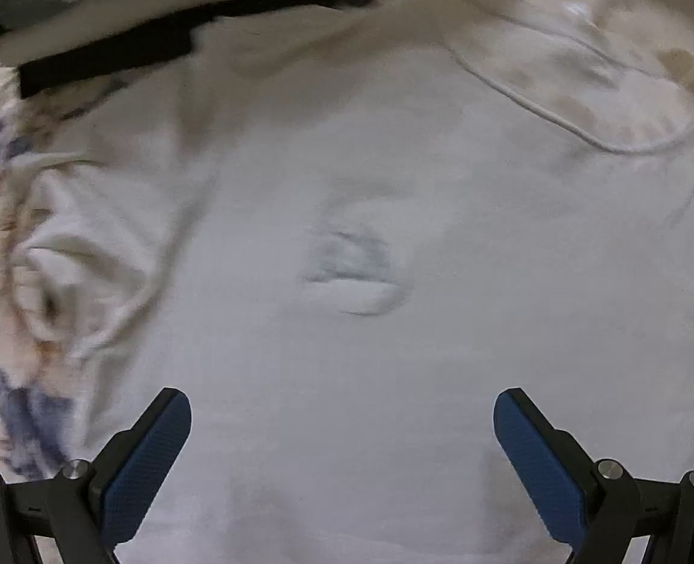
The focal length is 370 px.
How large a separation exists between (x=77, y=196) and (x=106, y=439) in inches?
6.40

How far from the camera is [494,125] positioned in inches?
6.85

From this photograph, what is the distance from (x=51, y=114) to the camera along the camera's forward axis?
9.11 inches

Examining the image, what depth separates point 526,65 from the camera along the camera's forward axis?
17.8 cm

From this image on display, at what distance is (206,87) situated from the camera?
205 mm

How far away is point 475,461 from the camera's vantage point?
0.479ft

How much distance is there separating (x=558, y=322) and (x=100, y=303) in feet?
0.832

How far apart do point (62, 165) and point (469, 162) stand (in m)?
0.292

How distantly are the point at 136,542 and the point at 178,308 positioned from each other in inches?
6.12

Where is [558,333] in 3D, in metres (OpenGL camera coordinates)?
(0.099, -0.024, -0.151)

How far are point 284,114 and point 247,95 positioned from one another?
32mm

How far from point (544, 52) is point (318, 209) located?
18.2 centimetres

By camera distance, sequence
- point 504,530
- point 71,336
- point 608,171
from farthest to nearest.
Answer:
point 71,336 → point 608,171 → point 504,530

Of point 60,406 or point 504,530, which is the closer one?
point 504,530

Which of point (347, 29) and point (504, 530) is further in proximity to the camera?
point (347, 29)

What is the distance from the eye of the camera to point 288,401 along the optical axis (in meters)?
0.163

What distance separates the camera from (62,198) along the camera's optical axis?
0.654 ft

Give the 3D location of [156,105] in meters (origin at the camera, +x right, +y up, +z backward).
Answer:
(-0.132, 0.123, -0.208)

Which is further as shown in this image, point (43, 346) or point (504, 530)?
point (43, 346)

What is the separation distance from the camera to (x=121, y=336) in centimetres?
18.2

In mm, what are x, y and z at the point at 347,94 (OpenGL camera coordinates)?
(1, 107, -189)

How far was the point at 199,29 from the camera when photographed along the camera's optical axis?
0.202m

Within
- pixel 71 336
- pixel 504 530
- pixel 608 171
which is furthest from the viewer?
pixel 71 336
